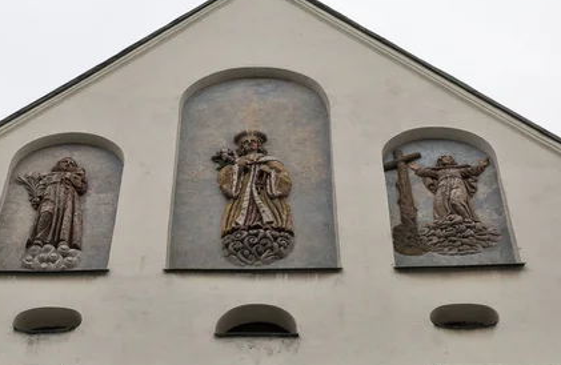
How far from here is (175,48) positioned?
12042mm

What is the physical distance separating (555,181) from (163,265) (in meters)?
3.29

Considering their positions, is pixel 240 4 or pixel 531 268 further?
pixel 240 4

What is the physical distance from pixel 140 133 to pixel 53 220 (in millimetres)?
1231

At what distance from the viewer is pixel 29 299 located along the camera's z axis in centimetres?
950

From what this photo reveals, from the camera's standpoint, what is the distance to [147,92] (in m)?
11.5

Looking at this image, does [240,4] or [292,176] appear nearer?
[292,176]

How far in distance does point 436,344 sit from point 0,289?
3271 millimetres

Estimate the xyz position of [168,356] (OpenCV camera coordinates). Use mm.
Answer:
(-794, 1234, 9034)

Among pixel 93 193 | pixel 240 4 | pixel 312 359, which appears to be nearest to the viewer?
pixel 312 359

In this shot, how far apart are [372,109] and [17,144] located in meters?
3.10

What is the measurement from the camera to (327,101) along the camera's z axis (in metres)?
11.4

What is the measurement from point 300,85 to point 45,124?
2.35m

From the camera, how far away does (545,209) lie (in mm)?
10206

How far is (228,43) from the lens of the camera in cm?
1216

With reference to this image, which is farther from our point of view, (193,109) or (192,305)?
(193,109)

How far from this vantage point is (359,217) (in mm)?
10117

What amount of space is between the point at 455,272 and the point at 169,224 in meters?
2.30

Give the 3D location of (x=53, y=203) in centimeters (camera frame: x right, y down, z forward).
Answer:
(-185, 17, 1039)

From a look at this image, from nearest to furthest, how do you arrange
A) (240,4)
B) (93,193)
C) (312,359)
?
1. (312,359)
2. (93,193)
3. (240,4)

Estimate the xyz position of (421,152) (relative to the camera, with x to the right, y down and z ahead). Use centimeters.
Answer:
(122, -26, 1098)

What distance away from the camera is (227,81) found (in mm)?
11862

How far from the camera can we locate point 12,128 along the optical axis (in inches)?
439
